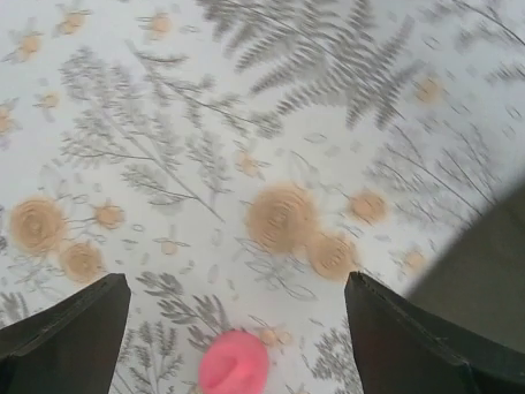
<question>Forward distance along the gripper's pointing direction, fingertips to the floral table cover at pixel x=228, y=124?</question>
<answer>About 16.1 cm.</answer>
<question>The floral table cover sideways from the fingers: how far?</question>
<answer>Left: 0.7 cm.</answer>
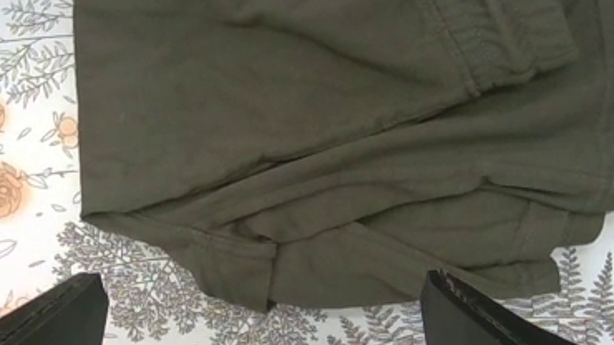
<question>Forward distance along the gripper's pointing direction, fingertips to the olive-green cloth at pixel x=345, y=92?</question>
<answer>About 15.8 cm.</answer>
<question>The olive-green cloth sideways from the fingers: how far?</question>
<answer>Right: 3.8 cm.</answer>
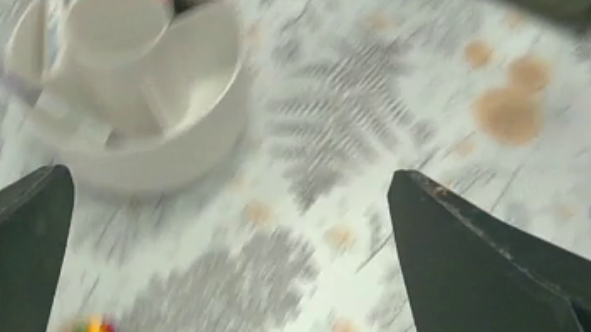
<question>Forward distance along the gripper's pointing direction, fingertips to the white bowl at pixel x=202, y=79?</question>
<answer>About 21.3 cm.</answer>
<question>The white bowl sideways from the fingers: how far?</question>
<answer>Left: 2.2 cm.</answer>
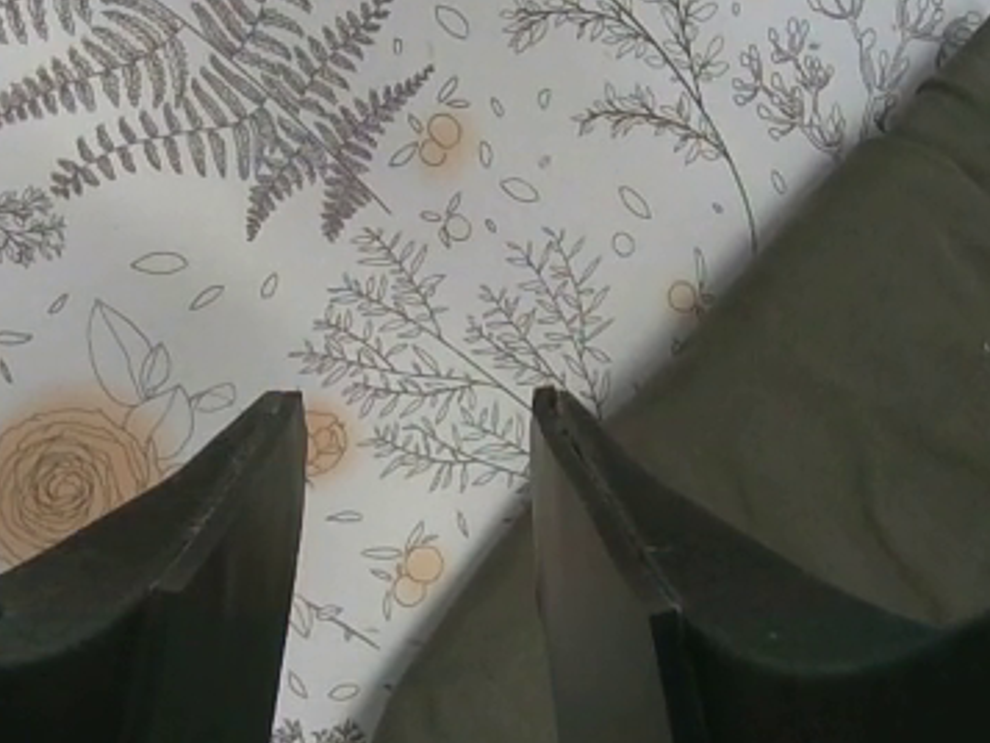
<question>Forward distance along the gripper's pointing direction, fingertips to the floral table cover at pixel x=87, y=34?</question>
<answer>About 11.9 cm.</answer>
<question>The floral table cover sideways from the fingers: how far?</question>
<answer>Left: 7.6 cm.</answer>
